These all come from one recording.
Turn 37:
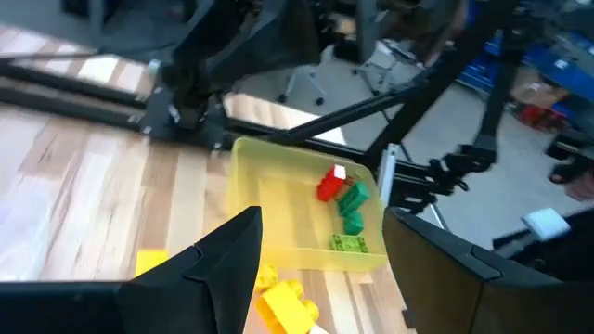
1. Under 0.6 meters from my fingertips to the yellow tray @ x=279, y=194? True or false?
True
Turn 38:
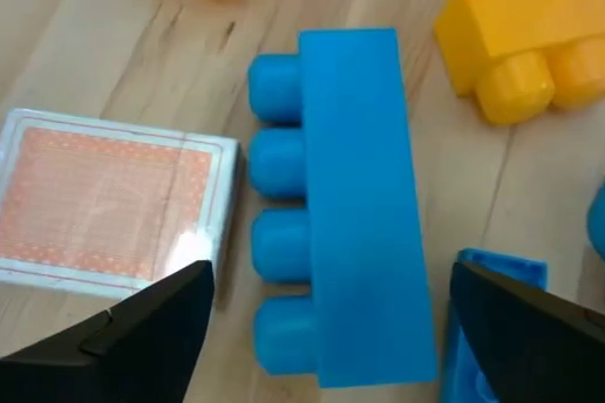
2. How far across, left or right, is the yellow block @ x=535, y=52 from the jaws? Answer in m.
From here, 0.081 meters to the right.
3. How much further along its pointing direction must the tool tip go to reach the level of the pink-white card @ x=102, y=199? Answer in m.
0.036 meters or so.
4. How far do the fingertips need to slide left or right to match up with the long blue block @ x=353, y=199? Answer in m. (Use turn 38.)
About 0.007 meters to the right.
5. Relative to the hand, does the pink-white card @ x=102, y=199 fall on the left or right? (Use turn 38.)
Left, as far as I can tell.
